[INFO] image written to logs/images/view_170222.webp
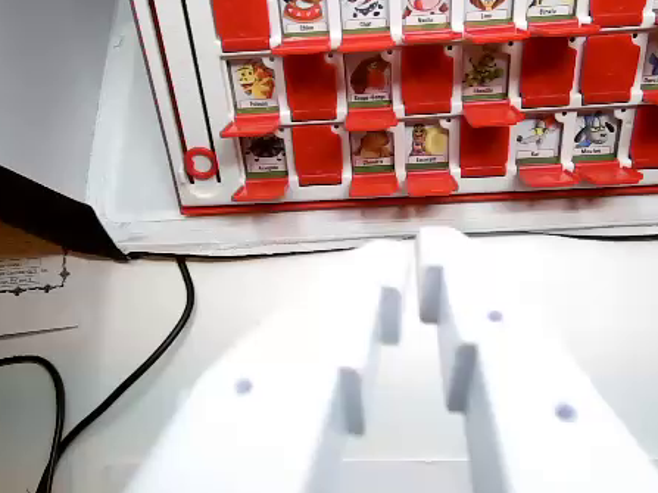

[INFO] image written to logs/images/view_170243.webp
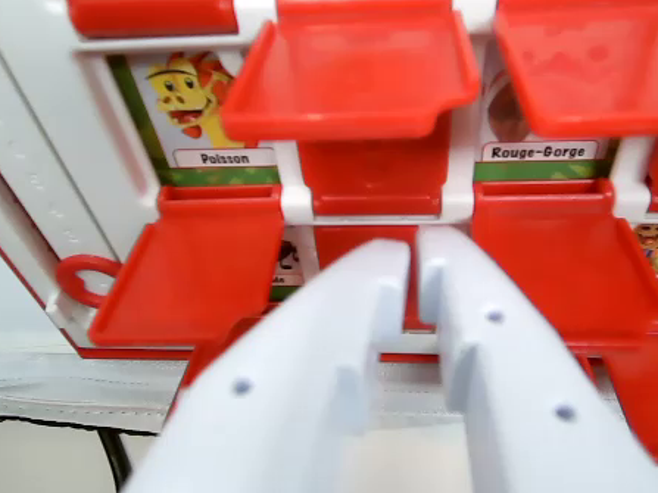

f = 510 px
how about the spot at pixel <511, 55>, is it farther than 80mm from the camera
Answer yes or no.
no
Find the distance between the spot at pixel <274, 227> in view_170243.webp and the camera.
around 100mm
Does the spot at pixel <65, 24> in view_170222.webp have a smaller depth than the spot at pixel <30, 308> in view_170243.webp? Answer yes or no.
no
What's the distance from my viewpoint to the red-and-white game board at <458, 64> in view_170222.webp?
around 262mm
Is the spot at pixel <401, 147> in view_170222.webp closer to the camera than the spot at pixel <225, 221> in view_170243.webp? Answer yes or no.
no
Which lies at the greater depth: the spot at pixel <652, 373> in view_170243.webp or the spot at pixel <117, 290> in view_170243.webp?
the spot at pixel <652, 373> in view_170243.webp
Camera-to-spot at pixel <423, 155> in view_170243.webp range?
around 91mm
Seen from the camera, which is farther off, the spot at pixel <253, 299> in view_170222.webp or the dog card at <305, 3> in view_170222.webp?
the spot at pixel <253, 299> in view_170222.webp
